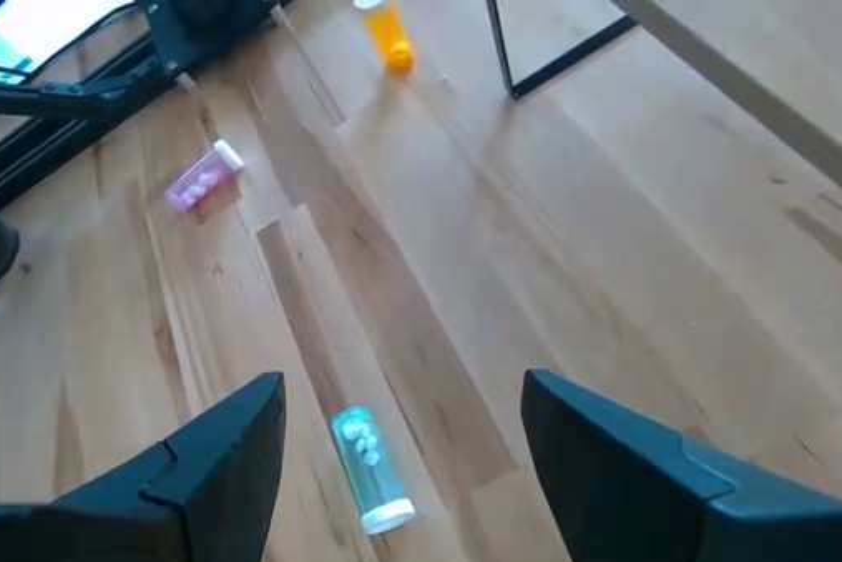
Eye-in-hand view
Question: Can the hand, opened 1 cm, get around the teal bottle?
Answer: No.

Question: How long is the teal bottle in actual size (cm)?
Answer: Around 6.7 cm.

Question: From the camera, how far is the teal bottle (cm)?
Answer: Around 28.7 cm.

